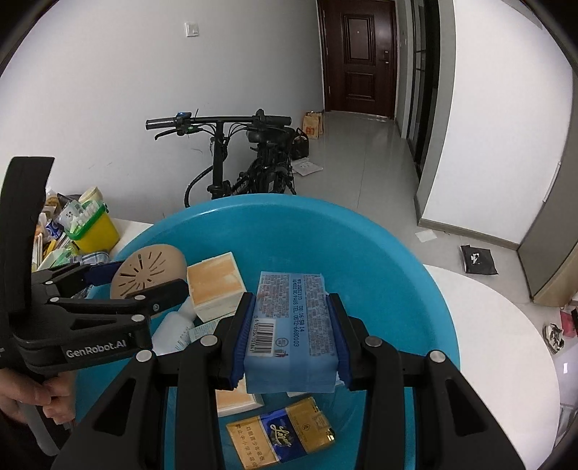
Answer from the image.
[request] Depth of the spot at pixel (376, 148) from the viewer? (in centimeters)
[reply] Approx. 219 cm
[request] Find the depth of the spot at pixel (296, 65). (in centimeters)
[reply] Approx. 190 cm
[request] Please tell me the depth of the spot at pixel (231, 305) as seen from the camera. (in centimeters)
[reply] Approx. 22 cm
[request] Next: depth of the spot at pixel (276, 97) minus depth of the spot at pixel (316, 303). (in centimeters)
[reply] Approx. 157 cm
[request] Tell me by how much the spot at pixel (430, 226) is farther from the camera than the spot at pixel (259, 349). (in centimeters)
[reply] Approx. 122 cm
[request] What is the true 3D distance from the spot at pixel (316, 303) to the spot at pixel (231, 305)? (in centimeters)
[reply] Approx. 14 cm
